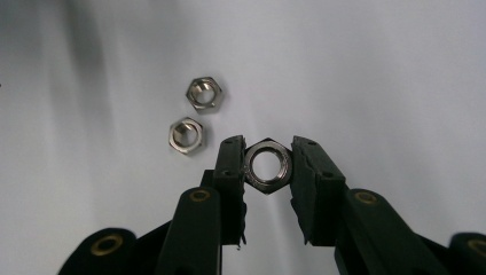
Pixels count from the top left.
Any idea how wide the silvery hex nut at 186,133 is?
around 2.1 cm
